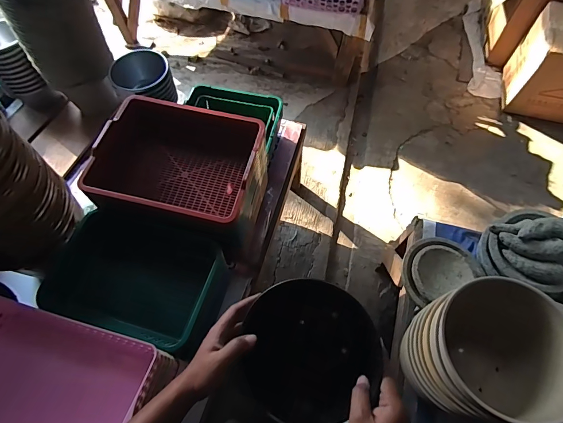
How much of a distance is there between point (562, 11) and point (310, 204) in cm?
145.3

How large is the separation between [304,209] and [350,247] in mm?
282

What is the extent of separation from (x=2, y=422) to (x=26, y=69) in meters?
1.167

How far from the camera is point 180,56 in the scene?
2.086 m

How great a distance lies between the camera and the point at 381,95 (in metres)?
1.980

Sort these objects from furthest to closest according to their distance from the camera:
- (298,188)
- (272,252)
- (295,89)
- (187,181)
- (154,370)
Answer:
(295,89) > (298,188) > (272,252) > (187,181) > (154,370)

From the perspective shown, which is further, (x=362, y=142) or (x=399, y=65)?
(x=399, y=65)

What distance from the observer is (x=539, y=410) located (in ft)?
1.976

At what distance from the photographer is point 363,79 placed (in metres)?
2.039

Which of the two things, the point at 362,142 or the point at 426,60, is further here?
the point at 426,60

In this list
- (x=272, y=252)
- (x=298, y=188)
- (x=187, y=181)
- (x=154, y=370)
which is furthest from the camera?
(x=298, y=188)

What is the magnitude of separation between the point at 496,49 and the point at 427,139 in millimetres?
681

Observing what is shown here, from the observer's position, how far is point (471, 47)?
2059 mm

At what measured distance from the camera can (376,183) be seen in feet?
5.704

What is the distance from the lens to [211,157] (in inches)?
37.29

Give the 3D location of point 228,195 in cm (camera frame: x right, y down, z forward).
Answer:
(-13.7, -4.3, 90.2)

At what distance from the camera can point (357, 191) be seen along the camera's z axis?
172.1cm

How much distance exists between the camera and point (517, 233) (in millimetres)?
907

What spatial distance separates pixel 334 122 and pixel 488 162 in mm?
797

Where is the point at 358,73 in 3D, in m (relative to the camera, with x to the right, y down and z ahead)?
(0.456, -0.812, 2.041)

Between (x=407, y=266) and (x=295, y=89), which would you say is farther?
(x=295, y=89)

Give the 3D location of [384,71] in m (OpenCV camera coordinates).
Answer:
(0.613, -0.829, 2.058)

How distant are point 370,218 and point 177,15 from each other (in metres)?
1.808
